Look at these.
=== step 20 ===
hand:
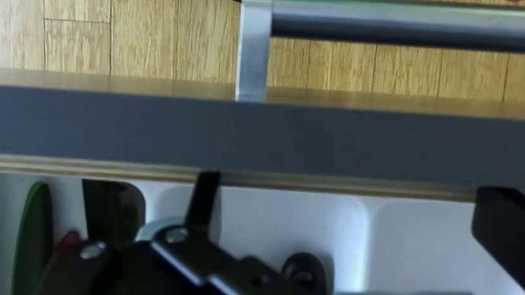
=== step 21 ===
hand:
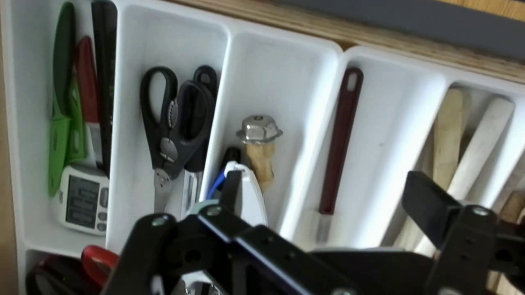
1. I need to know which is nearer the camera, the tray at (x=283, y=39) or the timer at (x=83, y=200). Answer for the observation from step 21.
the tray
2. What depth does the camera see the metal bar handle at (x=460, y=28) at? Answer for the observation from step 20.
about 173 millimetres
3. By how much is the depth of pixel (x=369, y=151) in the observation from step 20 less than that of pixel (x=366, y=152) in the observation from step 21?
195 millimetres
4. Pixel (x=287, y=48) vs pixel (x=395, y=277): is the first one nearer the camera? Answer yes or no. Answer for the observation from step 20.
no
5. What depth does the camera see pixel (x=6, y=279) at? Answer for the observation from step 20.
about 242 millimetres
